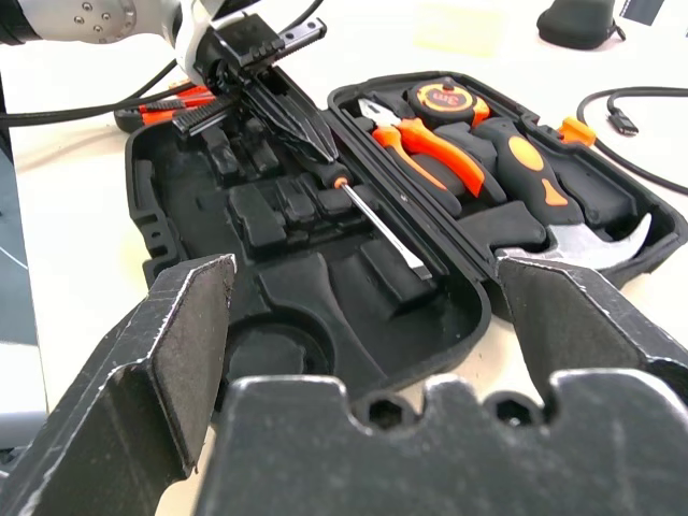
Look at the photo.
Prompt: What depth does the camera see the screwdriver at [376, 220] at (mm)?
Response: 243 millimetres

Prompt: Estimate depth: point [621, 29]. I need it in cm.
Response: 58.1 centimetres

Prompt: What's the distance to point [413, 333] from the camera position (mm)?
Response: 203 millimetres

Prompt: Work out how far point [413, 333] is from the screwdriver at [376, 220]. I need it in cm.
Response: 7.1 centimetres

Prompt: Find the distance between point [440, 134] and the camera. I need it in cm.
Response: 31.3 centimetres

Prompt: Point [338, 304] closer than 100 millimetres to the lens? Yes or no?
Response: No

